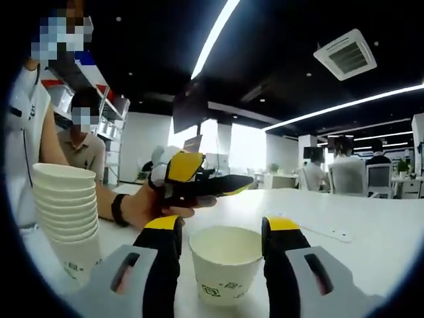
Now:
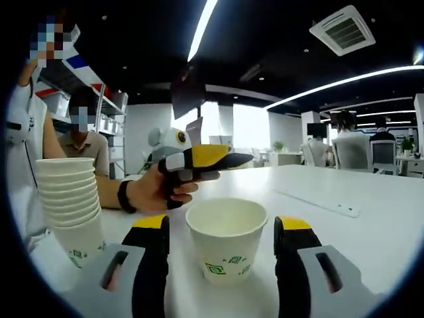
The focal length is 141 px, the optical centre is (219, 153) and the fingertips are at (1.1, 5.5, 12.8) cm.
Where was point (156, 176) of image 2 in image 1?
[149, 193]
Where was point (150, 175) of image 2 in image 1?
[144, 192]
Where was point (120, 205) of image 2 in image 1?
[113, 217]
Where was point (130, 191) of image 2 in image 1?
[124, 205]
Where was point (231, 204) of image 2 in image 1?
[230, 234]
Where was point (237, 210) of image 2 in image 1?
[236, 240]
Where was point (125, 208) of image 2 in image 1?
[117, 221]
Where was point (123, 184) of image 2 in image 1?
[118, 197]
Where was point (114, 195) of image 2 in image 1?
[109, 207]
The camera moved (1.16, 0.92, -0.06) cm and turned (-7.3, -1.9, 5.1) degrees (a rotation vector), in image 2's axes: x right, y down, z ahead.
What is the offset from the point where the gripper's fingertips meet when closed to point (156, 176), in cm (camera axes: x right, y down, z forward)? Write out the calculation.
In image 1: (149, 193)
Lens distortion: too large to triangulate
Estimated depth ~ 22.7 cm
Right of the camera ~ -11.0 cm
Down from the camera ~ 4.0 cm
Offset = (right, down, depth) - fingertips = (-11.0, 4.0, 22.7) - (1.1, 5.5, 12.8) = (-12.1, -1.5, 9.9) cm
Would the fingertips close on that exact spot? no
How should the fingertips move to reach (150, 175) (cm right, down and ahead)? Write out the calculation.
In image 1: (144, 192)
Lens distortion: too large to triangulate
Estimated depth ~ 23.1 cm
Right of the camera ~ -12.5 cm
Down from the camera ~ 4.0 cm
Offset = (right, down, depth) - fingertips = (-12.5, 4.0, 23.1) - (1.1, 5.5, 12.8) = (-13.6, -1.5, 10.3) cm
Would the fingertips close on that exact spot? no
